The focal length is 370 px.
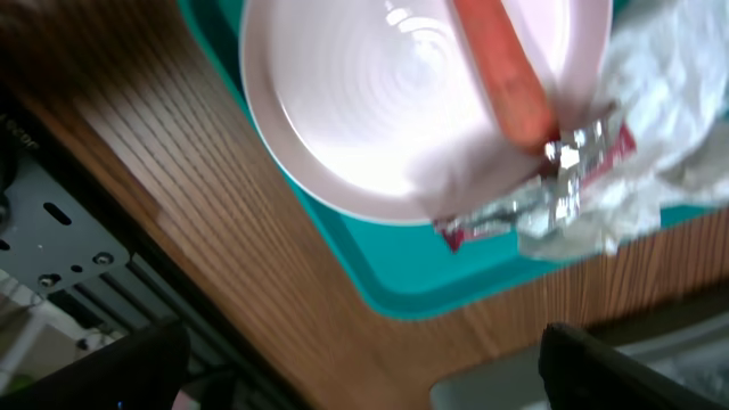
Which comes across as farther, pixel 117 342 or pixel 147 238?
pixel 147 238

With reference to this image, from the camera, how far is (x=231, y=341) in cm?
29.8

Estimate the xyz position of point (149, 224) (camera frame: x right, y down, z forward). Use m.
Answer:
(-0.141, 0.012, 0.240)

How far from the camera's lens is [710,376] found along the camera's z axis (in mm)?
316

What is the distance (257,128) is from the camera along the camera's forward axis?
0.187 m

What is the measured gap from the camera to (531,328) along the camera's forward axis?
0.368 metres

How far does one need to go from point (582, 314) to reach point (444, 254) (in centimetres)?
18.6

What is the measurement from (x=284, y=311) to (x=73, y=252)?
0.493ft

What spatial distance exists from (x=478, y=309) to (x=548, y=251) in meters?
0.114

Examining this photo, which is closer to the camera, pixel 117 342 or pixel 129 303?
pixel 117 342

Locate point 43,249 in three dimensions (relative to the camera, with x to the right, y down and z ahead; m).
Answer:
(-0.184, 0.025, 0.209)

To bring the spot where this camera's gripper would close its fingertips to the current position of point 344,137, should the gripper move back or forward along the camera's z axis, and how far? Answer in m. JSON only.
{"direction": "forward", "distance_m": 0.123}

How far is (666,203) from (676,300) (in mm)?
220

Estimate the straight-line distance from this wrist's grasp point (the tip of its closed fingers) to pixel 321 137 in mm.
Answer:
144

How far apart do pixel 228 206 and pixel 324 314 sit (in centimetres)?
12.9

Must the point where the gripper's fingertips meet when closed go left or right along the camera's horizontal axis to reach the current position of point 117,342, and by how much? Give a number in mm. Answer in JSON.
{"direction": "left", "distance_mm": 50}

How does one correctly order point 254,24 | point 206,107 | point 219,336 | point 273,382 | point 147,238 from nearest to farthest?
point 254,24 → point 206,107 → point 147,238 → point 219,336 → point 273,382

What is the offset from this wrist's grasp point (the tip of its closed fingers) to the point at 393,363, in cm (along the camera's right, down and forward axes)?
(2.9, 12.4, 27.4)

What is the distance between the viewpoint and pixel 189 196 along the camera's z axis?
0.765 feet

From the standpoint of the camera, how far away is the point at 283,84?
0.194 meters

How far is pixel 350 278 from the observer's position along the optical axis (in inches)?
11.56

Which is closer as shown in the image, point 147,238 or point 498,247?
point 147,238

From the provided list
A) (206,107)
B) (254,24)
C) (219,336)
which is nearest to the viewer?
(254,24)

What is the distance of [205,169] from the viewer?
224mm

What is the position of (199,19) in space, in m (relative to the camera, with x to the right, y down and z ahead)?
(-0.075, -0.085, 0.167)

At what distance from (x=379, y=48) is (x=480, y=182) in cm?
10.3

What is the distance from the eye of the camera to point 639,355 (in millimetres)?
341
